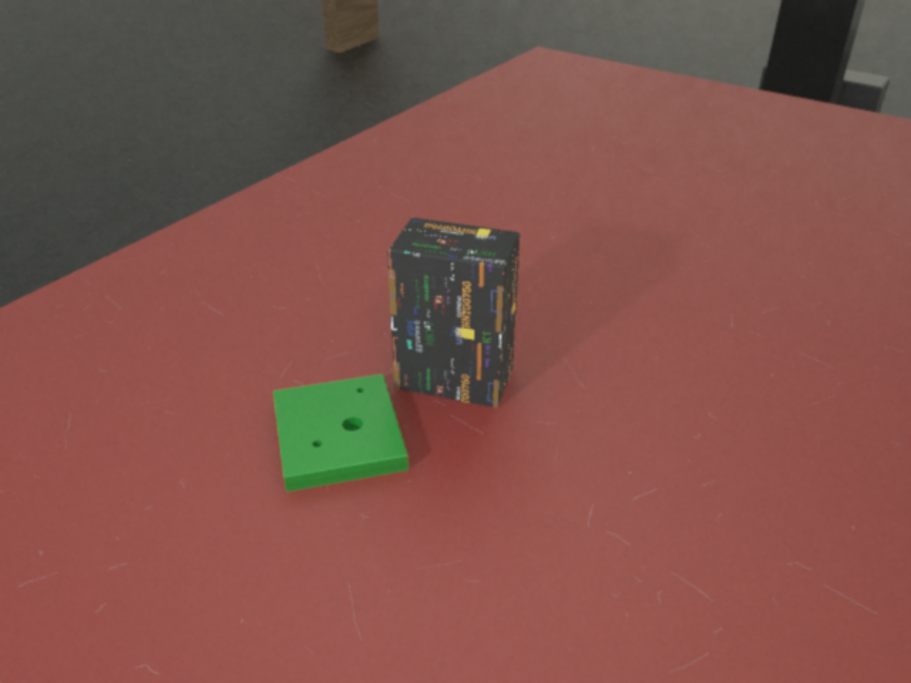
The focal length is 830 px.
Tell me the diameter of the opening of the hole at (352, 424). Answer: 0.011 metres
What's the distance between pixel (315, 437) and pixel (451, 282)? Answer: 0.101 metres
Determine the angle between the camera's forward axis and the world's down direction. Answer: 54°
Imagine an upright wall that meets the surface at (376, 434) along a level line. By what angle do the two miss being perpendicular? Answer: 0°
